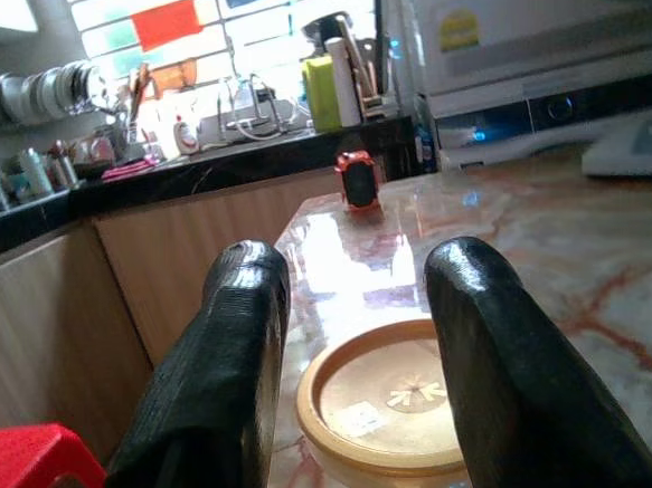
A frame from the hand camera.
(1) Looking at this photo, is the spot at column 241, row 208 or the spot at column 649, row 374 farther from where the picture was taken?
Solution: the spot at column 241, row 208
(2) what is distance of the spot at column 20, row 297 to the camera
Solution: 1.066 meters
(3) How far would I have to move to get from the spot at column 649, row 374 to the spot at column 577, row 289 in a straight line?
Solution: 0.106 meters
